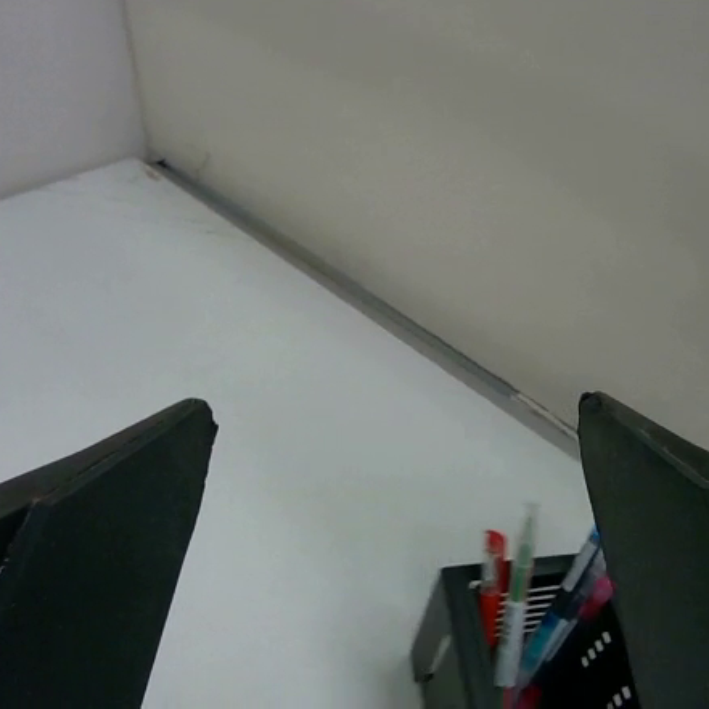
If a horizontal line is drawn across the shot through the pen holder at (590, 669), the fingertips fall above it.
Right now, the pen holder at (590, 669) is 0.27 meters from the gripper tips.
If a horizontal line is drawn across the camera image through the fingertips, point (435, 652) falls below it.
